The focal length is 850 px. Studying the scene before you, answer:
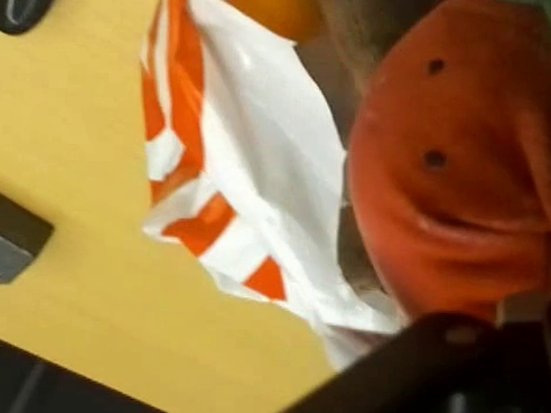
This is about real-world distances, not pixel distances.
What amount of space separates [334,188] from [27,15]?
225mm

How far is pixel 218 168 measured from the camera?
35.0cm

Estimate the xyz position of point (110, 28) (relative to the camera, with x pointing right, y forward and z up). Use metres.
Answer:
(-0.087, 0.491, 0.098)

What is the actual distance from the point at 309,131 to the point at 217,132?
0.114ft

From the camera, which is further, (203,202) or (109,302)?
(109,302)

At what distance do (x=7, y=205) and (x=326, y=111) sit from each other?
1.161 feet

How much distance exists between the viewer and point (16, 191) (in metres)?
0.621

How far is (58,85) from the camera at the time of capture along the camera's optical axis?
534 millimetres

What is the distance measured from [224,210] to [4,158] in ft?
0.870

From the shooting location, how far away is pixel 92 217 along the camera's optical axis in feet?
2.034

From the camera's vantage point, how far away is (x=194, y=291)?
2.144ft

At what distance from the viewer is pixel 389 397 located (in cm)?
10.5

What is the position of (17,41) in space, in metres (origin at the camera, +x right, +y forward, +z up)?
(-0.141, 0.517, 0.094)

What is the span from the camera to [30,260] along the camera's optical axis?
0.629 metres

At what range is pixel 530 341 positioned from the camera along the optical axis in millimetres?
121

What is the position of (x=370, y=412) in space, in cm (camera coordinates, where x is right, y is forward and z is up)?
(1.1, 10.2, -2.4)

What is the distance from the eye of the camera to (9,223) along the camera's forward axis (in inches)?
24.36

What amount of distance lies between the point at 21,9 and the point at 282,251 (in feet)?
0.712

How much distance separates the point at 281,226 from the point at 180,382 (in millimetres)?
444
